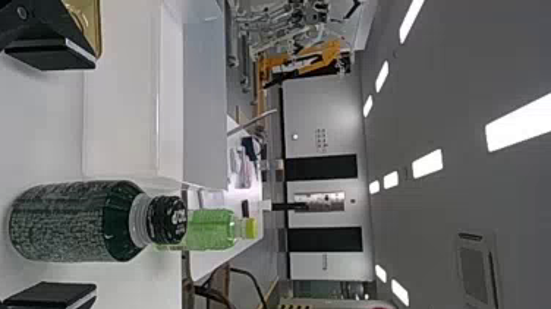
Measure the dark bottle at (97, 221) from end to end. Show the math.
True span ≈ 13.4 cm
Edge pixels: (9, 221), (185, 221)
Span in the image = 185 − 9 = 176 px
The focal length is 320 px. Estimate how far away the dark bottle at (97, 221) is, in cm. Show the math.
Distance = focal length × true span / span in the image = 320 × 13.4 / 176 = 24.4 cm
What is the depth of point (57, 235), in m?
0.233
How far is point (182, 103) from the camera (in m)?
0.590
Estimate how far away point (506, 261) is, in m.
2.786
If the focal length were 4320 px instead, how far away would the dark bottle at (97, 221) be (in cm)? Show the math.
Distance = focal length × true span / span in the image = 4320 × 13.4 / 176 = 328.9 cm
